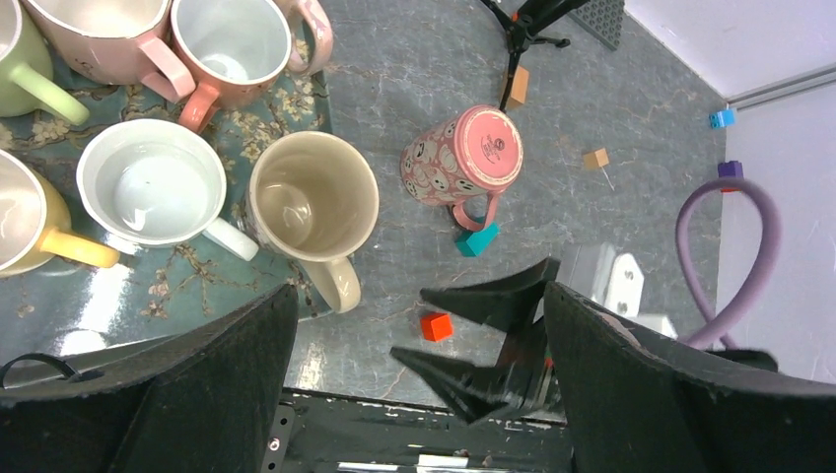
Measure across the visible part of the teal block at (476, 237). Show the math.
True size ≈ 5.3 cm
Edge pixels: (462, 252), (492, 222)
Apparent size = √((492 − 462)² + (252 − 222)²) = 42 px
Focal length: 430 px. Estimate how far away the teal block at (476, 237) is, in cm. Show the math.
Distance = focal length × true size / apparent size = 430 × 5.3 / 42 = 54.3 cm
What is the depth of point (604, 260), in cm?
21.6
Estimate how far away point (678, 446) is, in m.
0.071
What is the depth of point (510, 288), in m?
0.301
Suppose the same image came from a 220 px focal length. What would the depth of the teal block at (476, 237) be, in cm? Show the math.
Distance = focal length × true size / apparent size = 220 × 5.3 / 42 = 27.8 cm
